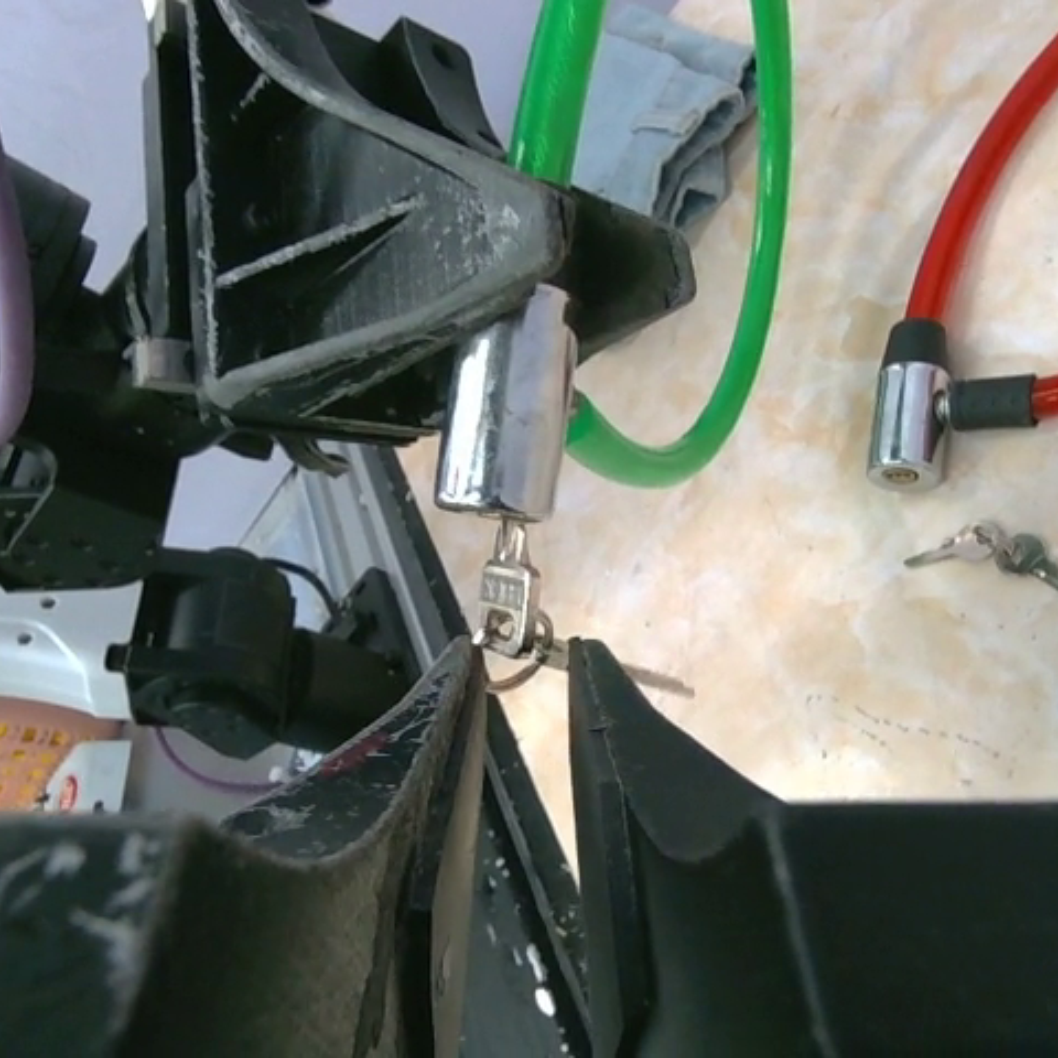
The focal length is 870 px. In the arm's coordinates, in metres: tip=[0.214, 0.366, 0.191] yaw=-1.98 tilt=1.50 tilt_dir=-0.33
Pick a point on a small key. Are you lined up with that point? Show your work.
Small key: at (1026, 560)
Spot straight below the gripper: (531, 653)
Error right in the image ≈ 0.045 m
Error up in the image ≈ 0.077 m
Image right, in the arm's axes = (cos(yaw), sin(yaw)) = (cos(-1.98), sin(-1.98)) = (-0.398, -0.917)
Image up, in the arm's axes = (-sin(yaw), cos(yaw)) = (0.917, -0.398)
Move = error right · image right + error up · image up = 0.045 · (-0.398, -0.917) + 0.077 · (0.917, -0.398) = (0.053, -0.072) m
Target = tip + move = (0.214, 0.366) + (0.053, -0.072) = (0.267, 0.294) m
Length of the move = √(0.053² + (-0.072)²) = 0.089 m
Lined up (within 0.02 m)? 0.089 ≥ 0.02, so no
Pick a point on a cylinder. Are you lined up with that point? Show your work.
Cylinder: at (512, 384)
Spot straight below the gripper: (531, 653)
Error right in the image ≈ 0.018 m, ignoring height (the point only appears left of the landing spot because of the viewpoint)
Error up in the image ≈ 0.035 m
Image right, in the arm's axes = (cos(yaw), sin(yaw)) = (cos(-1.98), sin(-1.98)) = (-0.398, -0.917)
Image up, in the arm's axes = (-sin(yaw), cos(yaw)) = (0.917, -0.398)
Move = error right · image right + error up · image up = 0.018 · (-0.398, -0.917) + 0.035 · (0.917, -0.398) = (0.025, -0.030) m
Target = tip + move = (0.214, 0.366) + (0.025, -0.030) = (0.239, 0.336) m
Length of the move = √(0.025² + (-0.030)²) = 0.039 m
Lined up (within 0.02 m)? 0.039 ≥ 0.02, so no
